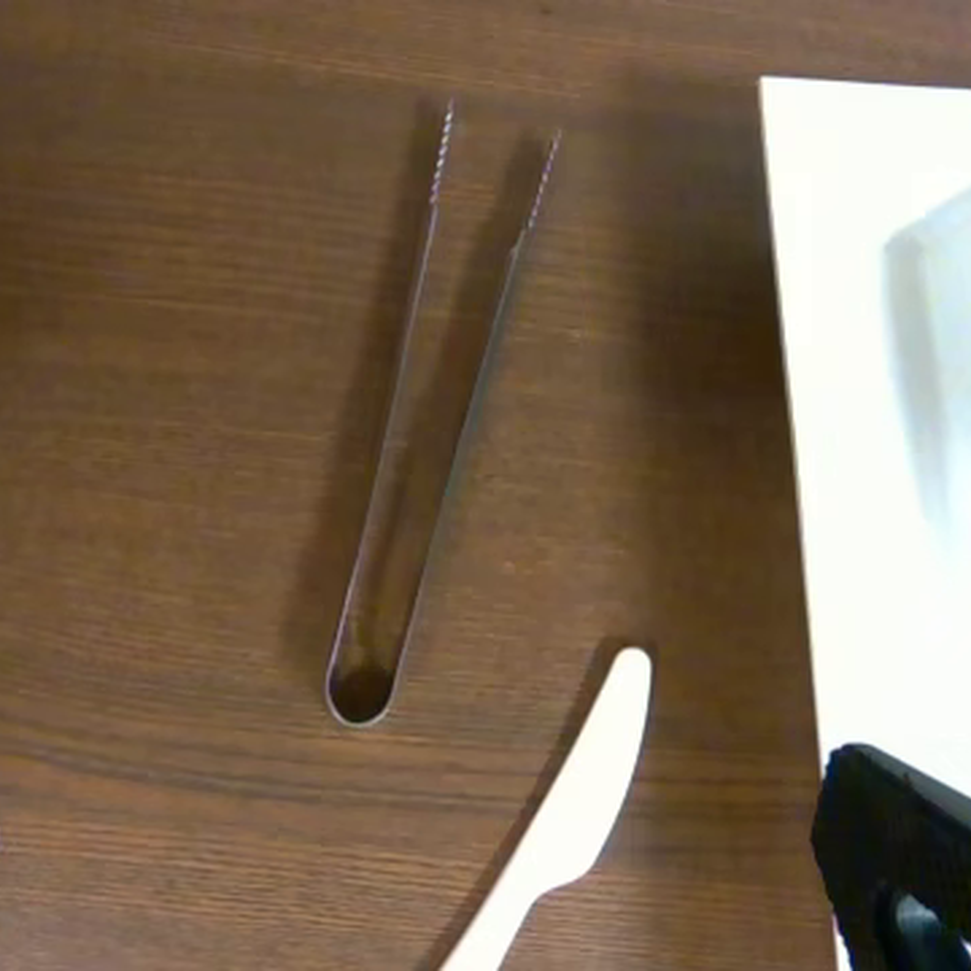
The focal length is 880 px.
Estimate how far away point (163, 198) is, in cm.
32.9
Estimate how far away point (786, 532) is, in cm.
30.4
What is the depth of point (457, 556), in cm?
29.7
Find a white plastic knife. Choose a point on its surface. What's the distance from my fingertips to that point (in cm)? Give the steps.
Where the fingertips would meet: pixel (401, 797), depth ≈ 9.5 cm
White plastic knife: pixel (570, 821), depth ≈ 27.5 cm
Ahead = object depth - fingertip depth = 27.5 - 9.5 = 18.0 cm
Right of the fingertips ≈ 5.1 cm
Down from the fingertips ≈ 7.1 cm
Total distance = √(ahead² + right² + down²) = √(18.0² + 5.1² + 7.1²) = 20.0 cm
